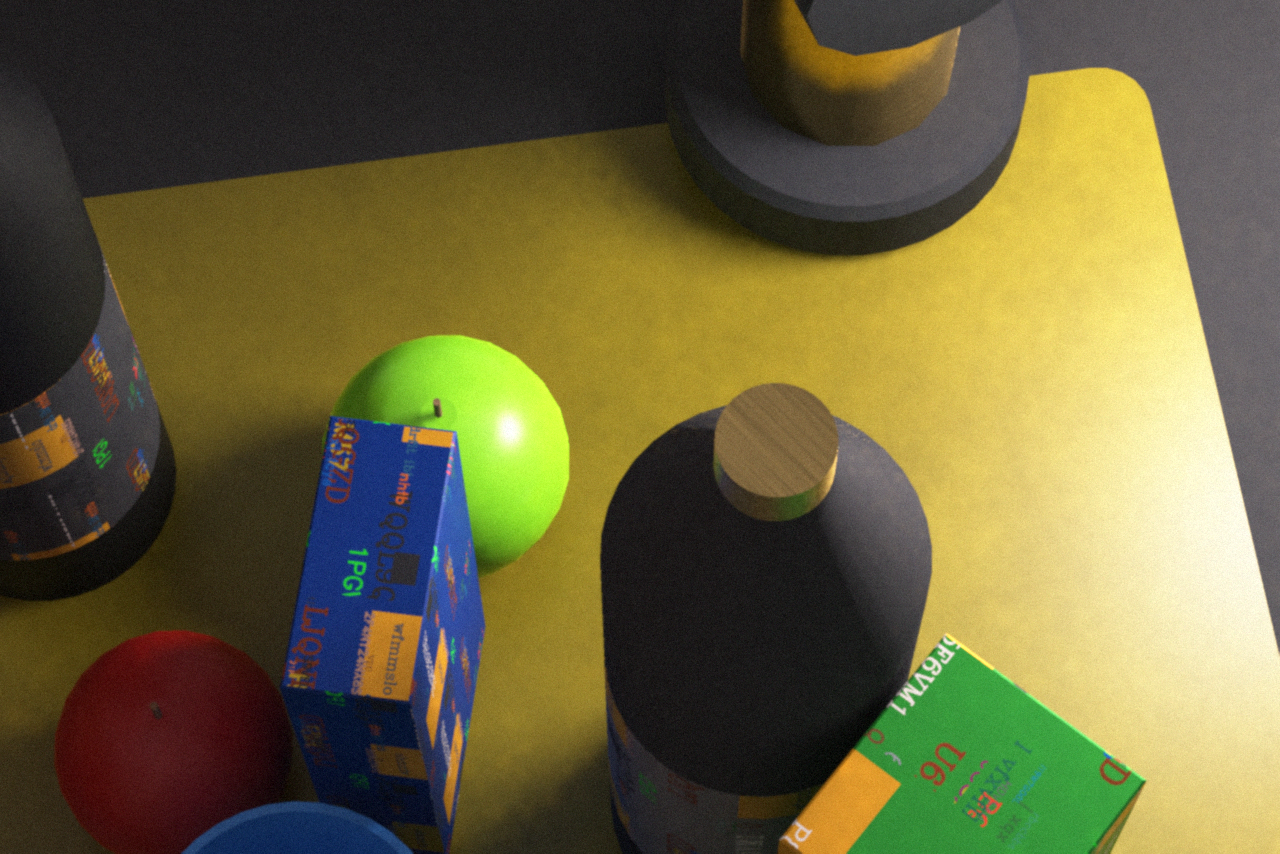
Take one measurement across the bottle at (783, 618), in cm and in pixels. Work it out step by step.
Physical size: about 8.4 cm
Endpoints: (602, 618), (921, 618)
Apparent size = 921 - 602 = 319 px
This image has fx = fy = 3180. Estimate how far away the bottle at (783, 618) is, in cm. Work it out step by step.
Depth = focal length * physical size / apparent size = 3180 * 8.4 / 319 = 83.7 cm
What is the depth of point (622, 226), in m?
1.138
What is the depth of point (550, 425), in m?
1.045
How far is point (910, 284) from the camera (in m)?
1.129
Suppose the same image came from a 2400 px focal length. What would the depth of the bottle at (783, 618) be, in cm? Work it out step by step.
Depth = focal length * physical size / apparent size = 2400 * 8.4 / 319 = 63.2 cm
